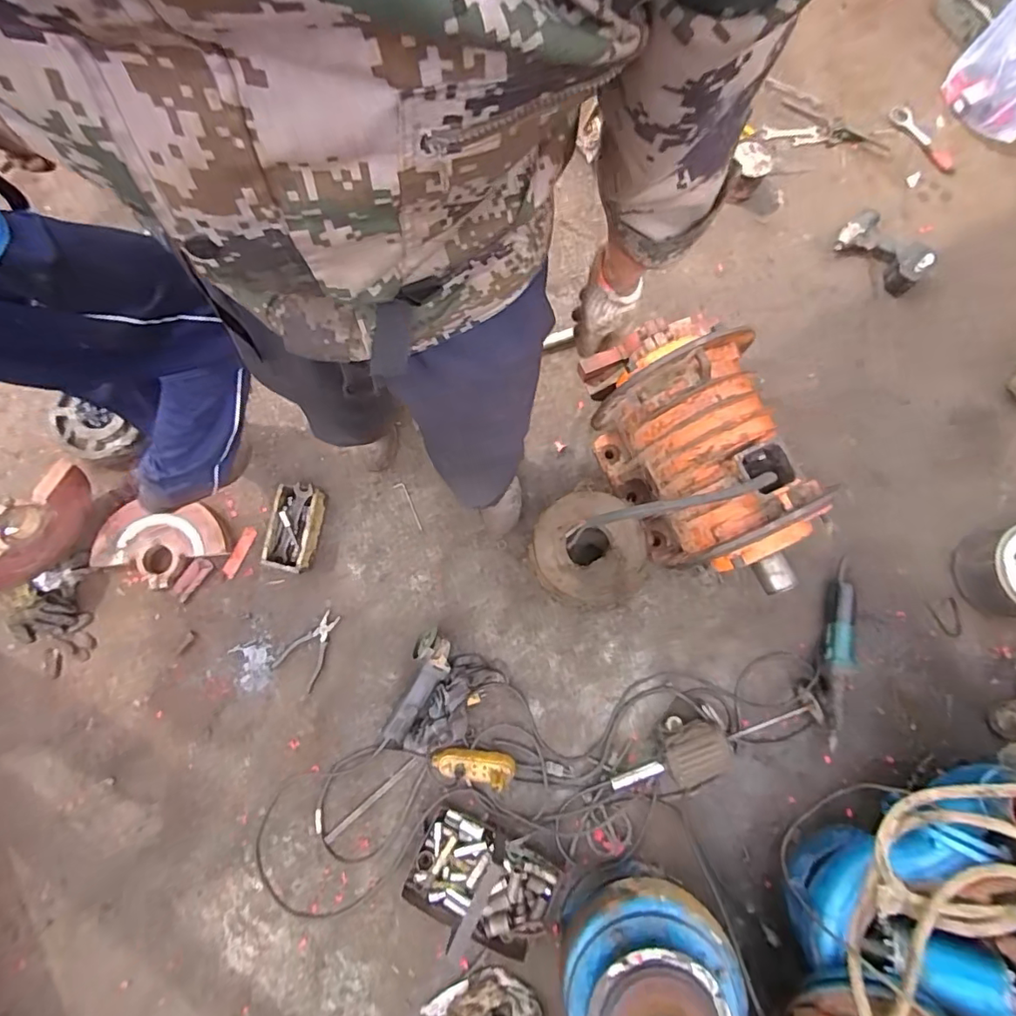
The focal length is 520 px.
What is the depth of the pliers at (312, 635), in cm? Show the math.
Opposite edges: (328, 609), (307, 694)
Actual size parallel to the image plane ≈ 21.6 cm
Apparent size = √((328 - 307)² + (694 - 609)²) = 88 px
Depth = focal length × actual size / apparent size = 520 × 21.6 / 88 = 127.6 cm
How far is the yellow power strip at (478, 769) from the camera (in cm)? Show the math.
Opposite edges: (432, 754), (515, 777)
Actual size parallel to the image plane ≈ 19.7 cm
Apparent size = √((515 - 432)² + (777 - 754)²) = 86 px
Depth = focal length × actual size / apparent size = 520 × 19.7 / 86 = 119.1 cm
